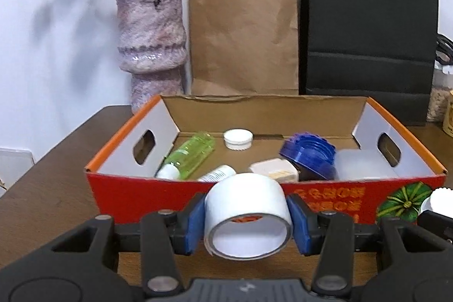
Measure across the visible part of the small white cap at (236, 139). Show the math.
Physical span ≈ 4.2 cm
Endpoints: (223, 139), (252, 139)
Span in pixels = 252 − 223 = 29 px
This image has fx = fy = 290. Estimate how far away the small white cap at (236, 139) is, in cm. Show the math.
Distance = focal length × physical span / span in pixels = 290 × 4.2 / 29 = 42.0 cm
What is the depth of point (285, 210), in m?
0.131
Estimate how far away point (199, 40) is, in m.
0.530
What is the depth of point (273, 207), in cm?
12.7
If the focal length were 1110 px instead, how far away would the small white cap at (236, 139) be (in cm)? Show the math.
Distance = focal length × physical span / span in pixels = 1110 × 4.2 / 29 = 160.8 cm
